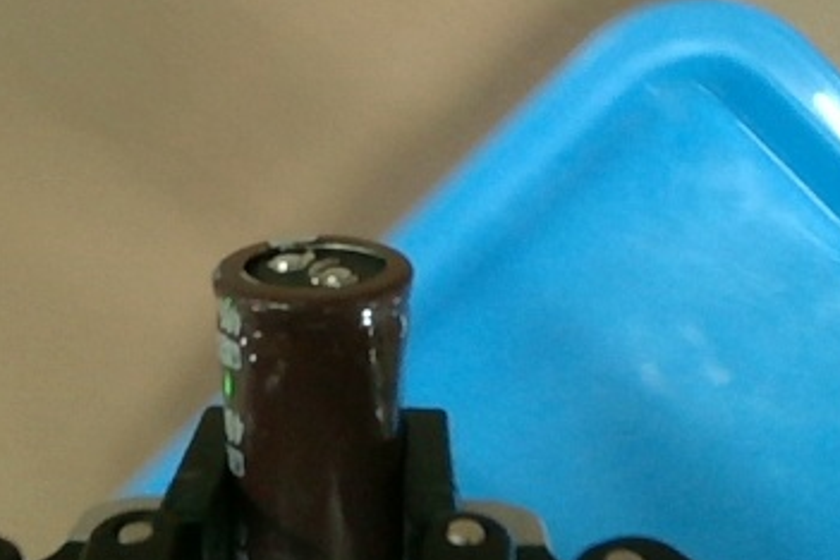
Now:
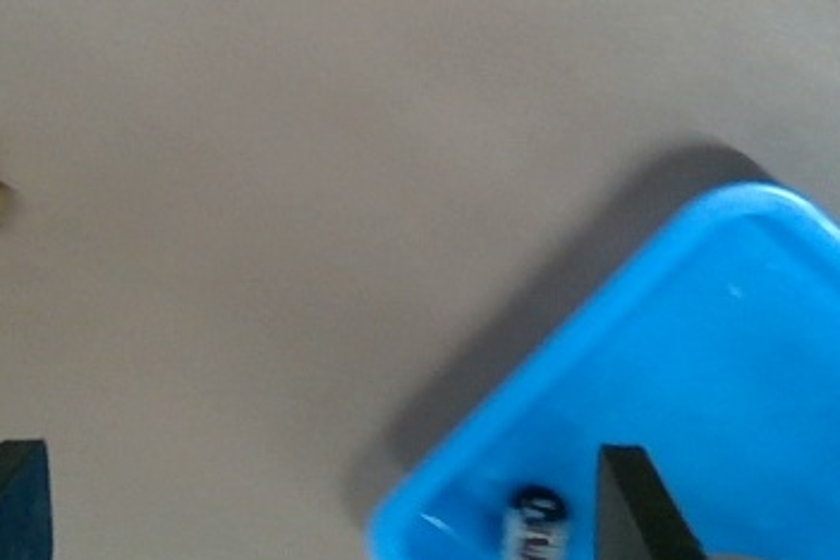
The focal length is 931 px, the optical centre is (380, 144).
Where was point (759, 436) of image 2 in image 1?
[723, 476]
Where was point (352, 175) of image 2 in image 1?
out of view
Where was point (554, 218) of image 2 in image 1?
[415, 80]
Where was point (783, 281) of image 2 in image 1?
[765, 213]
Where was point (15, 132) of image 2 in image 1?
out of view
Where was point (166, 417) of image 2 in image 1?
out of view
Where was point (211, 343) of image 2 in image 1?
out of view
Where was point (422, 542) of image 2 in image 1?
out of view
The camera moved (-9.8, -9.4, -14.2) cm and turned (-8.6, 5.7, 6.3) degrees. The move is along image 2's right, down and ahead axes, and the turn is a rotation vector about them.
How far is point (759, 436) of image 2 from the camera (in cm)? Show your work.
Match in image 1: (723, 476)
Lens distortion: small
Corrected for the turn = (723, 476) rotated by (8.6, -5.7, -6.3) degrees = (635, 286)
Disparity in y = 286 − 436 = -150 px
Pixels from centre = 286 − 144 = 142 px
Depth = (focal length × move down − pixels from centre × move ahead) ÷ disparity = (931 × (-9.4) − 142 × (-14.2)) ÷ (-150) = (-8751.4 − (-2016.4)) ÷ (-150) = -6735 ÷ (-150) = 44.9 cm
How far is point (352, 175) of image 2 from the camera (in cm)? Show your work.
Match in image 1: out of view, so can't triangulate
Depth by eye ≈ 41.1 cm
